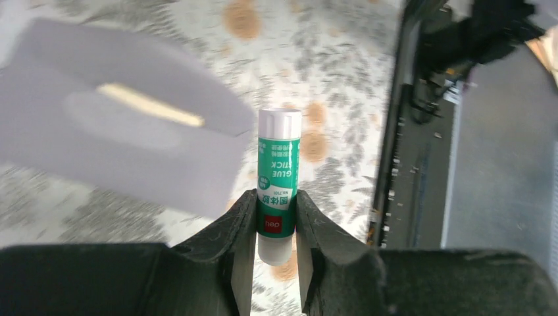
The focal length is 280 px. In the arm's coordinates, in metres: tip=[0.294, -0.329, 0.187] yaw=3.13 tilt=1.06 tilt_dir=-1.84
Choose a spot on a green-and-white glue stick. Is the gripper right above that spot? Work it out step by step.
Green-and-white glue stick: at (279, 178)
Where the gripper would land: (212, 197)
Offset right in the image ~ -0.008 m (as if seen from straight overhead; perspective puts the point's pixel right of the landing spot)
Offset up in the image ~ 0.009 m
Image right, in the arm's axes = (cos(yaw), sin(yaw)) = (cos(3.13), sin(3.13)) = (-1.000, 0.012)
Image up, in the arm's axes = (-sin(yaw), cos(yaw)) = (-0.012, -1.000)
Move = offset right * image right + offset up * image up = -0.008 * (-1.000, 0.012) + 0.009 * (-0.012, -1.000) = (0.008, -0.009) m
Goal = tip + move = (0.294, -0.329) + (0.008, -0.009) = (0.302, -0.338) m
Distance to move = sqrt(0.008**2 + (-0.009)**2) = 0.012 m
Lined up (within 0.02 m)? 0.012 < 0.02, so yes
